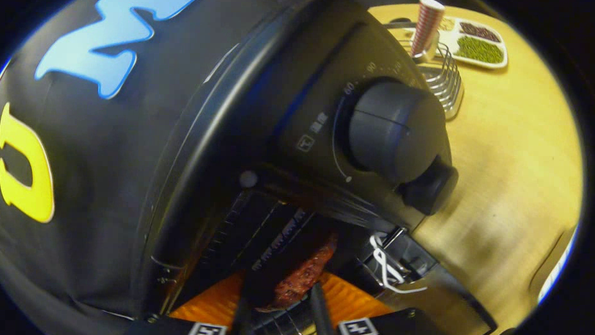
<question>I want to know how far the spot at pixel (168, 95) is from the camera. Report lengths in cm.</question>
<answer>28.5 cm</answer>
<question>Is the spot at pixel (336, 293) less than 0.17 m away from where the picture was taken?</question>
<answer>yes</answer>
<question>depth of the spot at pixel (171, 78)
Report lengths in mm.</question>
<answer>278 mm</answer>
